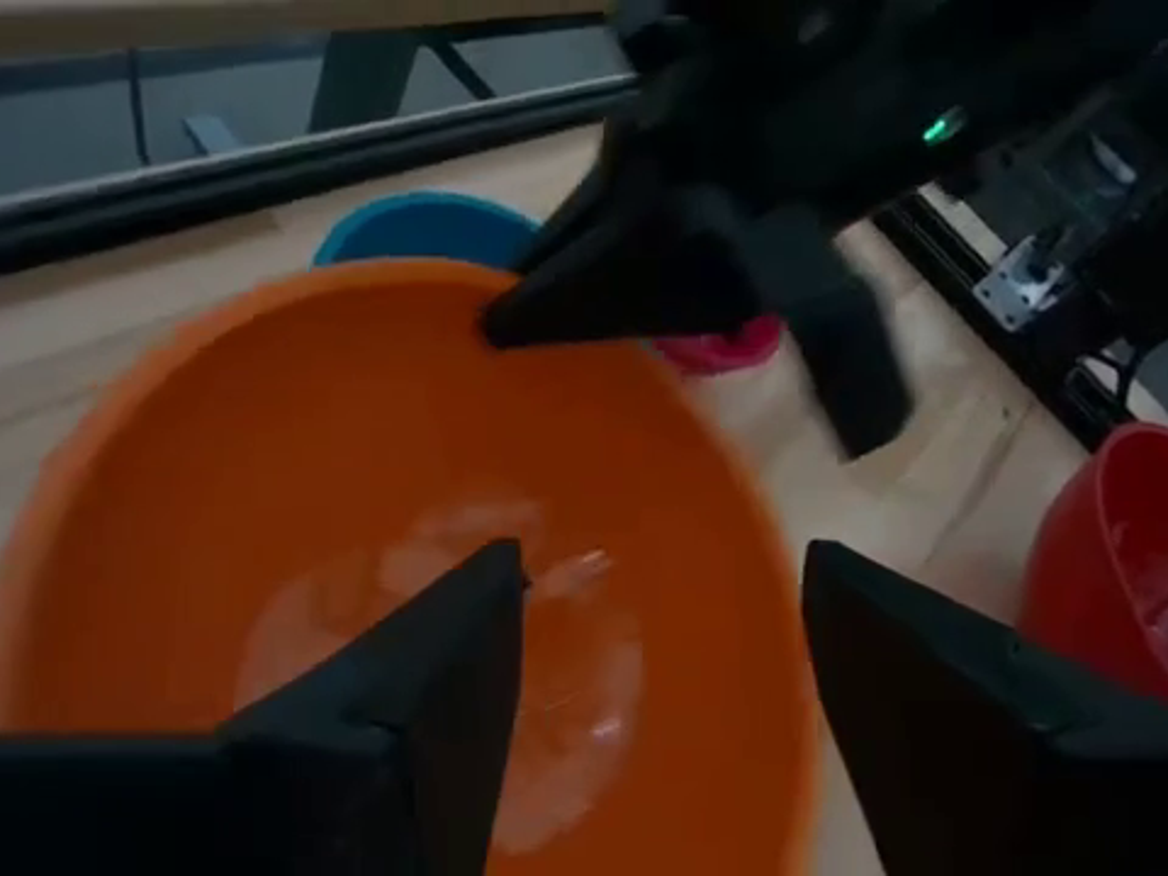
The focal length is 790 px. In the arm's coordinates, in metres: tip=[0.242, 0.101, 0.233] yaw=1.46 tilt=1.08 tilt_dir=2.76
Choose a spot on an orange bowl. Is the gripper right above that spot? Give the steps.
Orange bowl: pixel (324, 441)
Going straight down, the gripper lands at: (333, 867)
Error right in the picture: about -0.047 m
Error up in the picture: about 0.087 m
Picture right, in the arm's axes = (cos(yaw), sin(yaw)) = (cos(1.46), sin(1.46)) = (0.111, 0.994)
Picture up, in the arm's axes = (-sin(yaw), cos(yaw)) = (-0.994, 0.111)
Move = error right * picture right + error up * picture up = -0.047 * (0.111, 0.994) + 0.087 * (-0.994, 0.111) = (-0.092, -0.037) m
Target = tip + move = (0.242, 0.101) + (-0.092, -0.037) = (0.150, 0.064) m
Length of the move = sqrt((-0.092)^2 + (-0.037)^2) = 0.099 m
Lined up (within 0.02 m)? 0.099 >= 0.02, so no
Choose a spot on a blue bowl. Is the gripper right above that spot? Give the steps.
Blue bowl: pixel (422, 222)
Going straight down, the gripper lands at: (333, 867)
Error right in the picture: about -0.030 m (measured parallel to the ground, though from here the point appears right of the landing spot)
Error up in the picture: about 0.260 m
Picture right, in the arm's axes = (cos(yaw), sin(yaw)) = (cos(1.46), sin(1.46)) = (0.111, 0.994)
Picture up, in the arm's axes = (-sin(yaw), cos(yaw)) = (-0.994, 0.111)
Move = error right * picture right + error up * picture up = -0.030 * (0.111, 0.994) + 0.260 * (-0.994, 0.111) = (-0.262, -0.001) m
Target = tip + move = (0.242, 0.101) + (-0.262, -0.001) = (-0.020, 0.100) m
Length of the move = sqrt((-0.262)^2 + (-0.001)^2) = 0.262 m
Lined up (within 0.02 m)? 0.262 >= 0.02, so no
